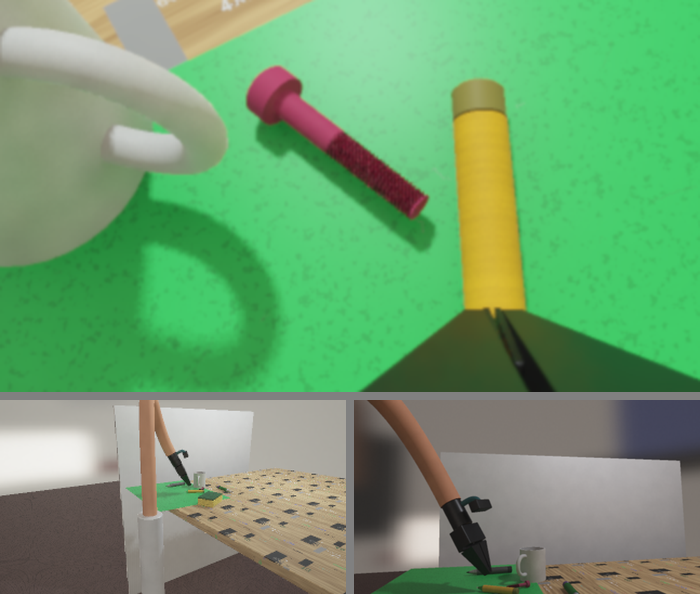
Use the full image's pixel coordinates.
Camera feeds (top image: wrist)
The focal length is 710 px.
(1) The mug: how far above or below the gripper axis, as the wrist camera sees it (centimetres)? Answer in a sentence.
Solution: To line the gripper up with the mug in its own frame, it must move 3.9cm up.
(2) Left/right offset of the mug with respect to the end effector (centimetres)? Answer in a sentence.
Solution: The horizontal offset in the image from the tool tip to the mug is 9.6cm to the left.
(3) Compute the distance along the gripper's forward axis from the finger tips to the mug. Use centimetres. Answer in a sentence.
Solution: Ignoring sideways offset, the mug is ahead of the fingertips along the approach axis by 1.6cm.
